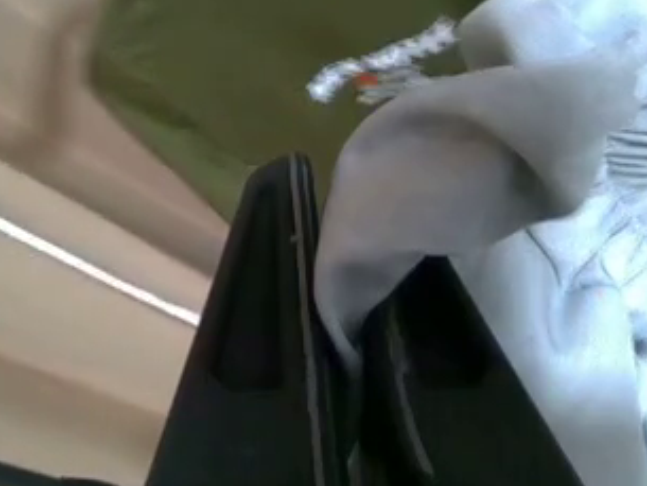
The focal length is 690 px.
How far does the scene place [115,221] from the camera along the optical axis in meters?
0.68

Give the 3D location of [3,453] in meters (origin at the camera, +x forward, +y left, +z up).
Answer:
(0.704, 0.330, -0.215)

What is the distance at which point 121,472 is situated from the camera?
2.711 ft

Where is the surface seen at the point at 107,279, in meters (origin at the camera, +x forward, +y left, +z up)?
(0.709, 0.225, -0.037)

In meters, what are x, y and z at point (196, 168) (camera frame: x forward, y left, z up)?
(0.736, 0.138, 0.079)

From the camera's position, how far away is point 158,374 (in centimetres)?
83.4

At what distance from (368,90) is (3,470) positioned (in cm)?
46.7

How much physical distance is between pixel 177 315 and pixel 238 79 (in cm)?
27.9

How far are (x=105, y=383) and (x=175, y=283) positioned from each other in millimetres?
167

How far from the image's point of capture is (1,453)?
0.70 meters

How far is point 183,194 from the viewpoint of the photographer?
77.9 cm

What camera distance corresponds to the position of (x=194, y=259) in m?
0.78

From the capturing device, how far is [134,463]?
2.775 feet

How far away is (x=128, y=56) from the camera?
630 millimetres

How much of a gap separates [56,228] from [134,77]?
0.530 feet

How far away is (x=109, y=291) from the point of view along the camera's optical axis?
720 millimetres
